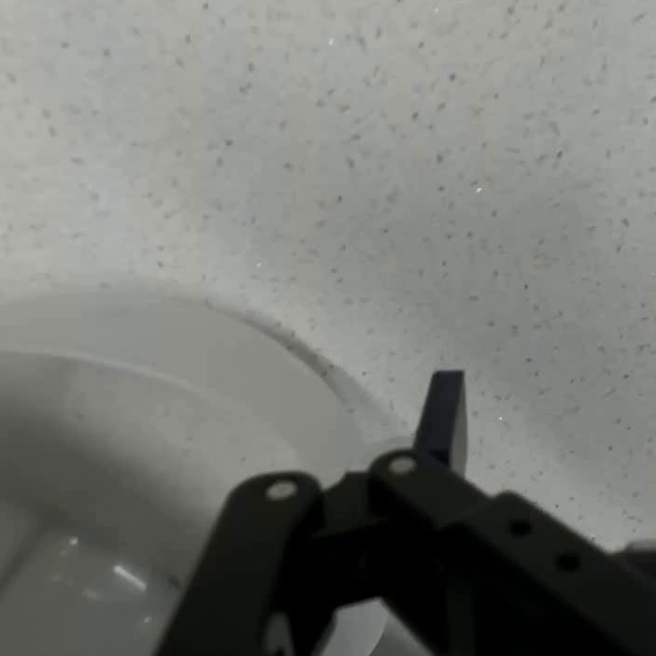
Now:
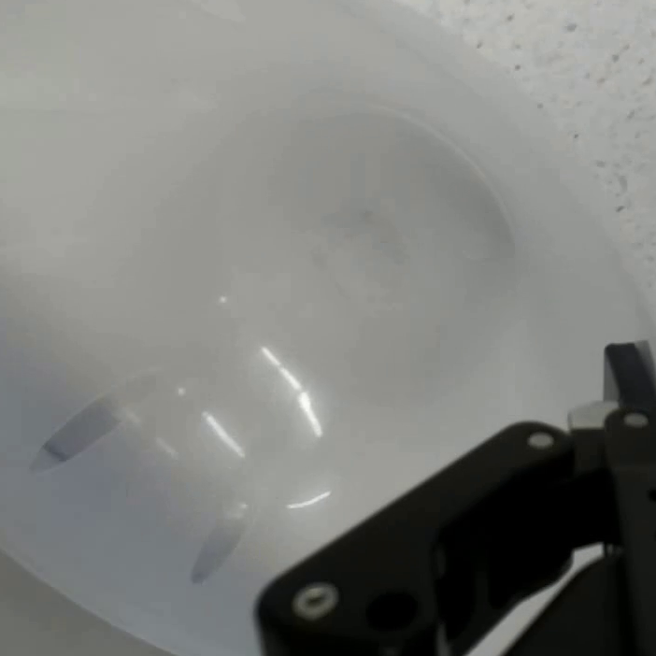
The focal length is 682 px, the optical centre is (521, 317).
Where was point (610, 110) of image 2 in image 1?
[524, 64]
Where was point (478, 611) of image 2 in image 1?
on the gripper
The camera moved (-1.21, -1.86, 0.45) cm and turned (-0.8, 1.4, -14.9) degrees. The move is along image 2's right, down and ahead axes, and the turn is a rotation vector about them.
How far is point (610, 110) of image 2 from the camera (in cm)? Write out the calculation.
Match in image 1: (524, 64)
Lens distortion: small
With the camera's turn undone = (524, 64) rotated by (0.8, -1.4, 14.9) degrees = (574, 61)
Shift in y = 61 − 110 = -49 px
Pixels from centre = 61 − 317 = -256 px
Depth = (focal length × move down − pixels from centre × move ahead) / shift = (682 × (-1.86) − (-256) × 0.45) / (-49) = (-1268.52 − (-115.2)) / (-49) = -1153.32 / (-49) = 23.5 cm
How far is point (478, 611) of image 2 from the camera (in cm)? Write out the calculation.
Match in image 1: it moves with the camera, so can't triangulate
Depth by eye ≈ 10.8 cm
